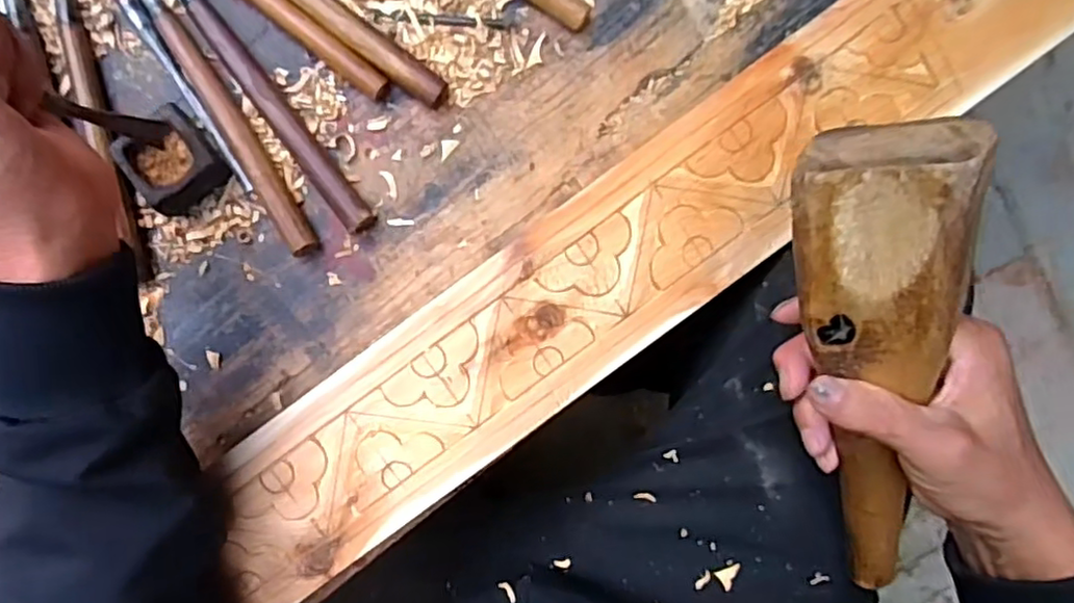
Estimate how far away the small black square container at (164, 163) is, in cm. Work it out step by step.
Opposite edges: (162, 109), (222, 189)
Physical size ≈ 5.8 cm
Size in pixels = √((222 − 162)² + (189 − 109)²) = 100 px
Focal length ≈ 670 px
Distance = focal length × physical size ÷ size in pixels = 670 × 5.8 ÷ 100 = 38.9 cm
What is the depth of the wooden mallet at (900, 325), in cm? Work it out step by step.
Opposite edges: (936, 118), (859, 585)
Physical size ≈ 23.5 cm
Size in pixels = √((936 − 859)² + (585 − 118)²) = 473 px
Distance = focal length × physical size ÷ size in pixels = 670 × 23.5 ÷ 473 = 33.3 cm
